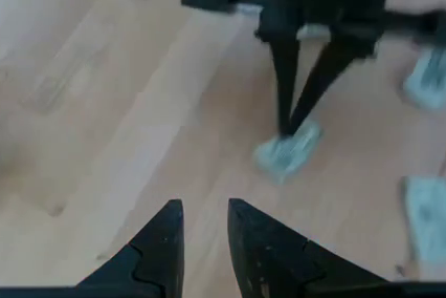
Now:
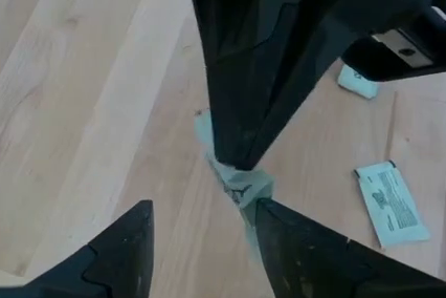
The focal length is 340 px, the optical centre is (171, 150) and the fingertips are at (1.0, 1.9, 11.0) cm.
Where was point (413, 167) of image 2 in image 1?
out of view
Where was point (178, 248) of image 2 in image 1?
[205, 221]
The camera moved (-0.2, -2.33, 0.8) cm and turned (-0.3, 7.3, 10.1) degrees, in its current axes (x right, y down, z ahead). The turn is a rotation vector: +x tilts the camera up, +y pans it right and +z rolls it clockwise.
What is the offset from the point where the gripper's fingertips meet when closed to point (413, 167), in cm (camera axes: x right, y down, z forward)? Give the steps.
In image 1: out of view, so can't triangulate
Estimated depth ≈ 25.9 cm
Right of the camera ≈ 18.6 cm
Down from the camera ≈ 1.3 cm
Offset = (right, down, depth) - fingertips = (18.6, 1.3, 25.9) - (1.0, 1.9, 11.0) = (17.6, -0.6, 14.9) cm
Between the fingers? no
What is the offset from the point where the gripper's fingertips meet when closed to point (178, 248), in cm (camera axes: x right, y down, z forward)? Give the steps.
In image 1: (205, 221)
Lens distortion: small
With the camera's turn undone = (205, 221) rotated by (0.3, -7.3, -10.1) degrees = (173, 215)
Parallax in y = 215 - 248 = -33 px
Pixels from centre = 215 - 150 = 65 px
Depth = (focal length * move down - pixels from centre * move ahead) / parallax = (340 * (-2.33) - 65 * 0.8) / (-33) = (-792.2 - 52) / (-33) = -844.2 / (-33) = 25.6 cm
Right of the camera = (x - centre x) * depth / focal length = (178 - 171) * 25.6 / 340 = 0.5 cm
Down from the camera = (y - centre y) * depth / focal length = (248 - 150) * 25.6 / 340 = 7.4 cm
Offset = (right, down, depth) - fingertips = (0.5, 7.4, 25.6) - (1.0, 1.9, 11.0) = (-0.5, 5.5, 14.6) cm
Between the fingers? no
